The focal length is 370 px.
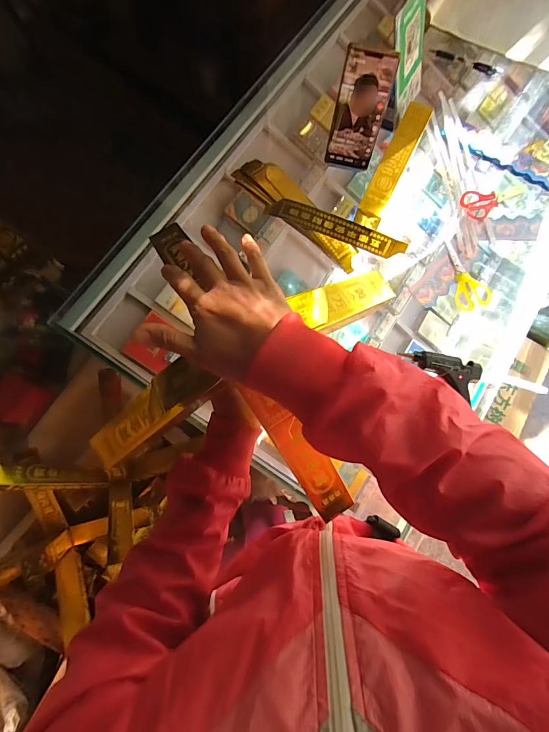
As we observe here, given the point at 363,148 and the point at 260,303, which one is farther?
the point at 363,148

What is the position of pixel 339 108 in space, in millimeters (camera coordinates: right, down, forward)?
(98, -389, 558)

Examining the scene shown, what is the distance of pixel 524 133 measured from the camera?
0.820 meters

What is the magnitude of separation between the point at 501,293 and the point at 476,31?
1.601 ft

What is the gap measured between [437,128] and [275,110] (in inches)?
11.37

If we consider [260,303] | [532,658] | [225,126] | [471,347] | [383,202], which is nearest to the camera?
[532,658]

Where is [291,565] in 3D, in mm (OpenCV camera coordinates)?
(14, 155, 286)

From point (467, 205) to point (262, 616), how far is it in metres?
0.645

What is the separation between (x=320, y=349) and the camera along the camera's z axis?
0.884 feet

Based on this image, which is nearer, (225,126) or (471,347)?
(225,126)

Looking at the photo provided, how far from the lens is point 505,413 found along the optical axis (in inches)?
30.01

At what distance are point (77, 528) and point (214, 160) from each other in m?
0.818

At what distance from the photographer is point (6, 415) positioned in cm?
72.5

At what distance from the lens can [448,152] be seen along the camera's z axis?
24.93 inches

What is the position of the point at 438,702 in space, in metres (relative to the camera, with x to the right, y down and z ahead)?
(0.078, 0.160, 0.175)

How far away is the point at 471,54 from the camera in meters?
0.817

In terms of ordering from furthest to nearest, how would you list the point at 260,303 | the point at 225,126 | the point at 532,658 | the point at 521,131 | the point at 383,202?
the point at 521,131, the point at 225,126, the point at 383,202, the point at 260,303, the point at 532,658

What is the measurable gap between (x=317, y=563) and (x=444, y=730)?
0.129m

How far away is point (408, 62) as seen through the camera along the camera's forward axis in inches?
22.88

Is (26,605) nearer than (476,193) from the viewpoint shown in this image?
No

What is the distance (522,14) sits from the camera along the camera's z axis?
28.09 inches

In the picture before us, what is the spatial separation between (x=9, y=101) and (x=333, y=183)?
1804mm

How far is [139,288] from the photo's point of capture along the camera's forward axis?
23.80 inches
